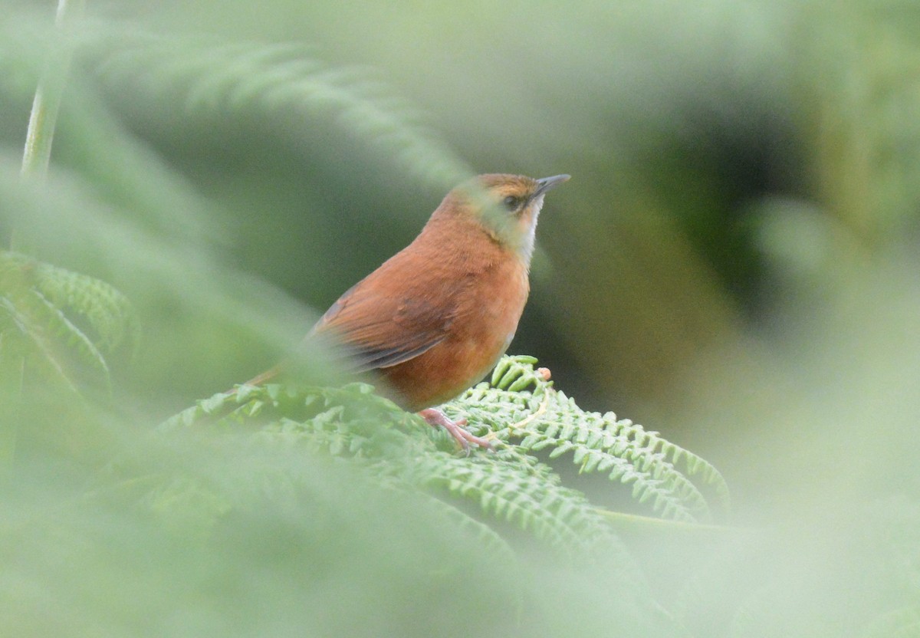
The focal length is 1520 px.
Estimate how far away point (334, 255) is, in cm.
51.8
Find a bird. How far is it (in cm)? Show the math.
Location: (442, 300)
Endpoints: (385, 391), (553, 175)
Apparent size = √((553 − 385)² + (391 − 175)²) = 274 px
Actual size ≈ 7.6 cm
Distance from the camera = focal length × actual size ÷ apparent size = 1520 × 7.6 ÷ 274 = 42.2 cm
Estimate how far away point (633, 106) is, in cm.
49.9
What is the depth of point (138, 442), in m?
0.200
